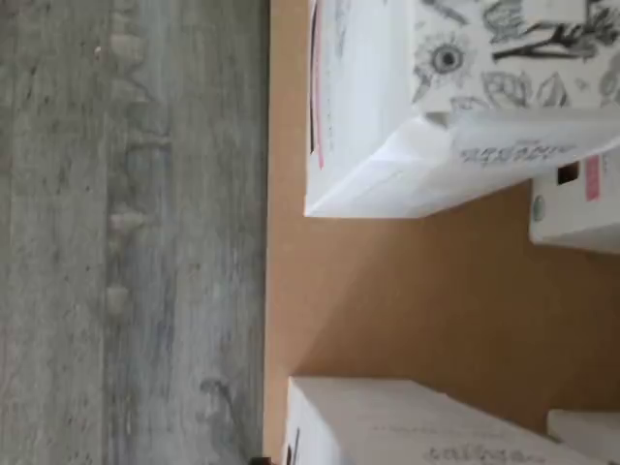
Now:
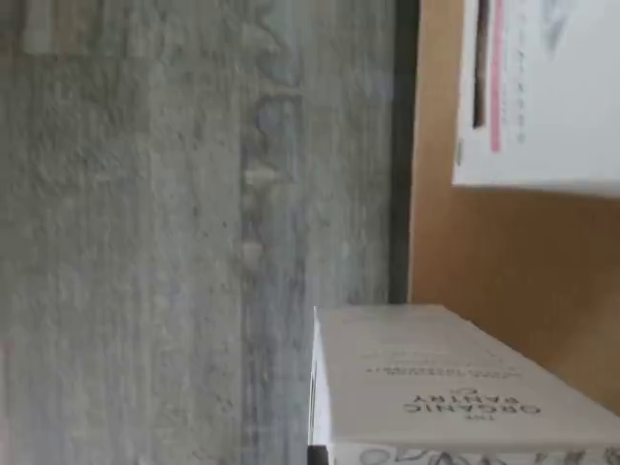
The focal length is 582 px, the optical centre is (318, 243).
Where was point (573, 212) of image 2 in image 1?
[416, 241]
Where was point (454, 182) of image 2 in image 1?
[305, 214]
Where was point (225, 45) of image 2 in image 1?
[94, 95]
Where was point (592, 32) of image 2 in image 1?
[358, 31]
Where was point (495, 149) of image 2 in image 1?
[321, 166]
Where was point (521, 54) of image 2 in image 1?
[328, 73]
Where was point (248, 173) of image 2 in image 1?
[115, 217]
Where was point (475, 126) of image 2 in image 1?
[311, 151]
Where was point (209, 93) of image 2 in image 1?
[77, 140]
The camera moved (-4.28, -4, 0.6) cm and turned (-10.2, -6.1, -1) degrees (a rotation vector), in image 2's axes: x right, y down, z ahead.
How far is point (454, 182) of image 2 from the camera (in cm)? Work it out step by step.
In image 1: (305, 214)
Lens distortion: small
Corrected for the turn = (305, 214) rotated by (10.2, 6.1, 1) degrees = (369, 108)
Shift in x = 369 - 454 = -85 px
Pixels from centre = 369 - 318 = 51 px
Depth = (focal length × move right - pixels from centre × move ahead) / shift = (582 × (-4.28) - 51 × 0.6) / (-85) = (-2490.96 - 30.6) / (-85) = -2521.56 / (-85) = 29.7 cm
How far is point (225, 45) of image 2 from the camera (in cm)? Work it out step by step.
In image 1: (94, 95)
Lens distortion: small
Corrected for the turn = (94, 95) rotated by (10.2, 6.1, 1) degrees = (155, -18)
Shift in x = 155 - 225 = -70 px
Pixels from centre = 155 - 318 = -163 px
Depth = (focal length × move right - pixels from centre × move ahead) / shift = (582 × (-4.28) - (-163) × 0.6) / (-70) = (-2490.96 - (-97.8)) / (-70) = -2393.16 / (-70) = 34.2 cm
